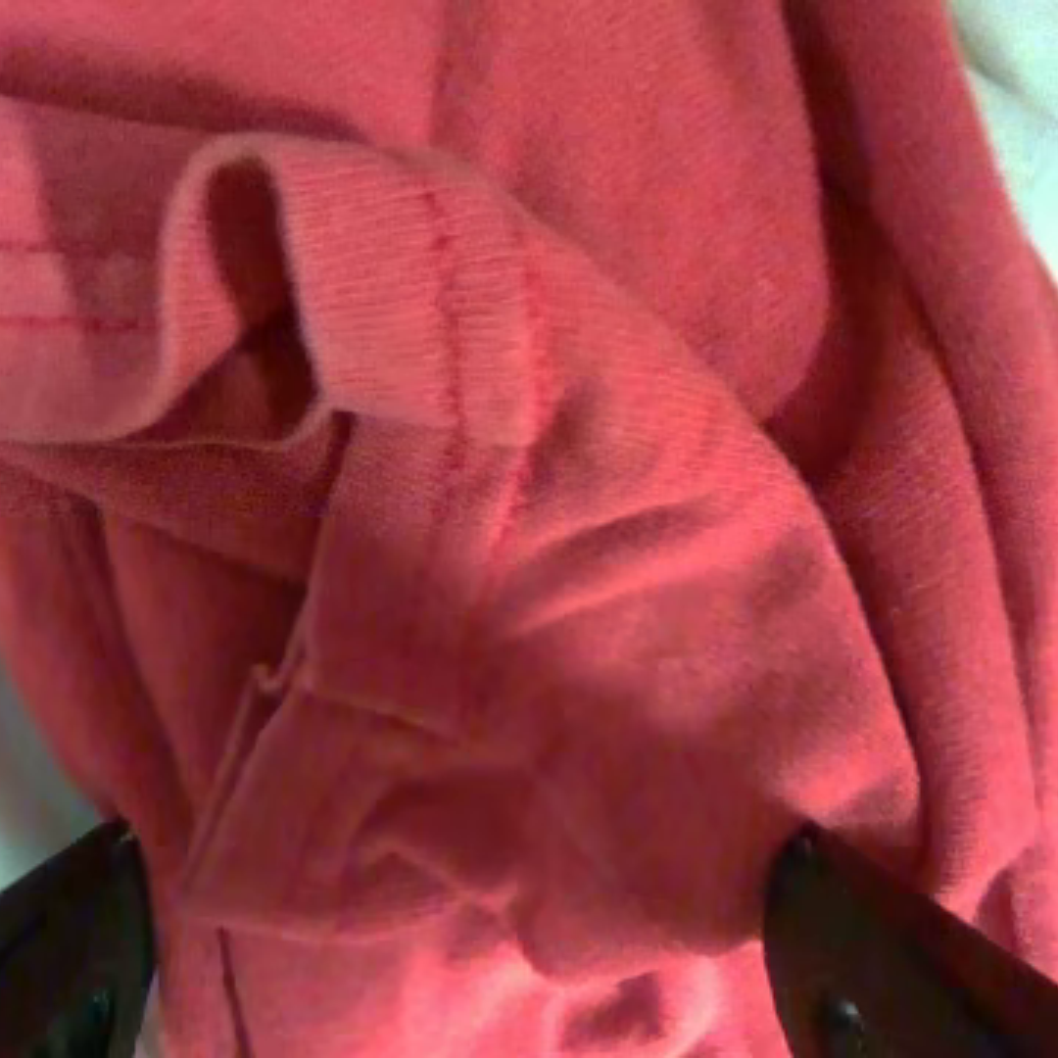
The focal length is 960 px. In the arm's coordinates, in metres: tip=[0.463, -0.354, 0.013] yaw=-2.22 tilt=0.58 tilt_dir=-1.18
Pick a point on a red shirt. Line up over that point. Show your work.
Red shirt: at (556, 589)
Going straight down, the gripper lands at: (459, 875)
Offset right in the image ≈ 0.005 m
Offset up in the image ≈ 0.028 m
Image right, in the arm's axes = (cos(yaw), sin(yaw)) = (cos(-2.22), sin(-2.22)) = (-0.605, -0.797)
Image up, in the arm's axes = (-sin(yaw), cos(yaw)) = (0.797, -0.605)
Move = offset right · image right + offset up · image up = 0.005 · (-0.605, -0.797) + 0.028 · (0.797, -0.605) = (0.019, -0.021) m
New position = tip + move = (0.463, -0.354) + (0.019, -0.021) = (0.482, -0.375) m
Distance to move = √(0.019² + (-0.021)²) = 0.028 m
Lined up already (within 0.02 m)? 0.028 ≥ 0.02, so no
